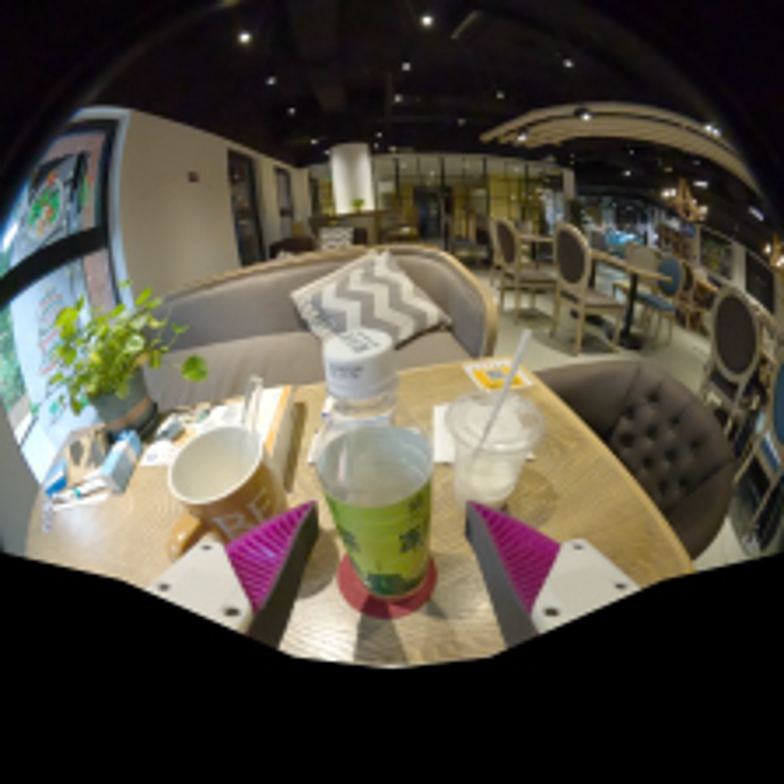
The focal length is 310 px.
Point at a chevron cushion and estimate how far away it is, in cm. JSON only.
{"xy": [372, 292], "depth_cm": 112.5}
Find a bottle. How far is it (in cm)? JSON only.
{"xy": [372, 463], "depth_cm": 12.5}
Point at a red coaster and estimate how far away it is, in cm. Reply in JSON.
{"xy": [348, 582], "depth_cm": 23.5}
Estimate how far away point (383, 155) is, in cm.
436.7
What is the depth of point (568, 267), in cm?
181.2
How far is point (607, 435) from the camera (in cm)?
69.9
